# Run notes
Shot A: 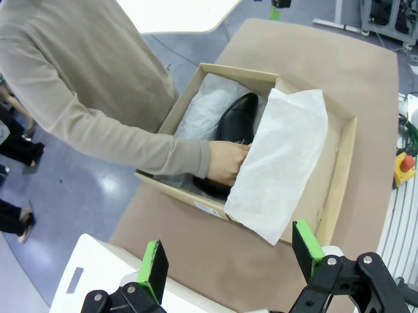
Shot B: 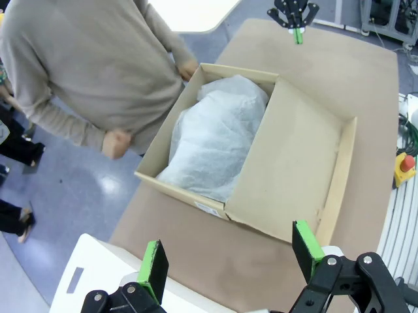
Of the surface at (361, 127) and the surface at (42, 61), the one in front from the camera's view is the surface at (42, 61).
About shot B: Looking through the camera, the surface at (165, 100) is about 0.7 metres away.
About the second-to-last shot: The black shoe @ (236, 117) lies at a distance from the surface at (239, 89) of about 0.1 metres.
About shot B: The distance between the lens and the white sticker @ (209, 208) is 0.4 metres.
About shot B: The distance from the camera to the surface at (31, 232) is 1.9 metres.
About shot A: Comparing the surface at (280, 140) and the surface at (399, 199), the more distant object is the surface at (399, 199).
